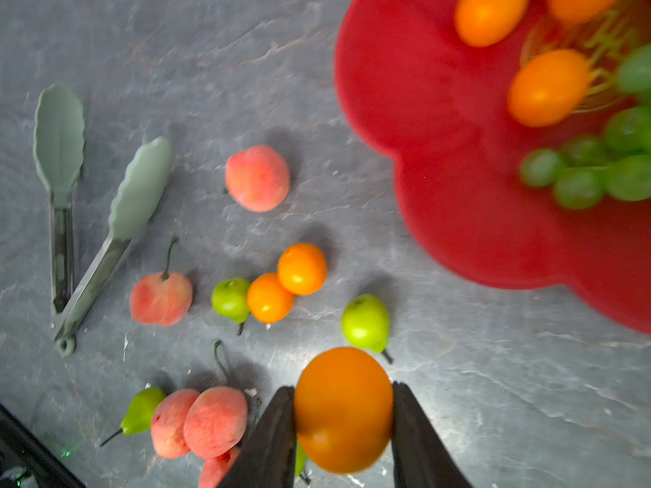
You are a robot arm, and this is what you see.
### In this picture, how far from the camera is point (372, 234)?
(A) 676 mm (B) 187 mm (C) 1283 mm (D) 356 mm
(B)

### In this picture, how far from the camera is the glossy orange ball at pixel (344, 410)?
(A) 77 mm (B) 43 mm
(A)

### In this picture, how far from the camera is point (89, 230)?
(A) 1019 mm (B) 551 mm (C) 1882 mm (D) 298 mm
(D)

